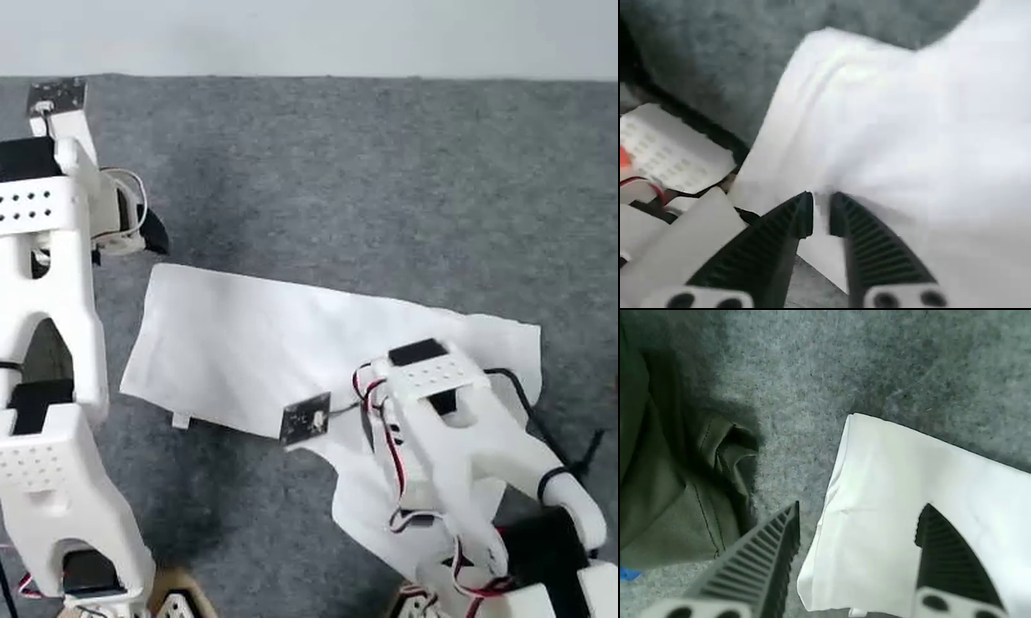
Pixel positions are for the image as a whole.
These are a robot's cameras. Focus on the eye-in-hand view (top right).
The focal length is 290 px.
Q1. distance the white shirt at (909,128) and the surface at (662,41)
(Unit: centimeters) Roughly is fine. Reply in plain English.
A1. Approximately 12 cm.

Q2. farther from camera: the white shirt at (909,128) or the surface at (662,41)? Reply in plain English.
A2. Looks like the surface at (662,41).

Q3. The surface at (845,132) and the surface at (916,137): distance, in centimeters? Roughly is fine. Reply in plain English.
A3. They're about 3 cm apart.

Q4. Is it the surface at (792,295) or the surface at (691,142) that's closer to the camera? Reply in plain English.
A4. The surface at (691,142) is closest.

Q5. Any idea how far the surface at (784,81) is from the surface at (942,201), in centimeters? Roughly is fine. Reply in plain English.
A5. Somewhere around 8 cm.

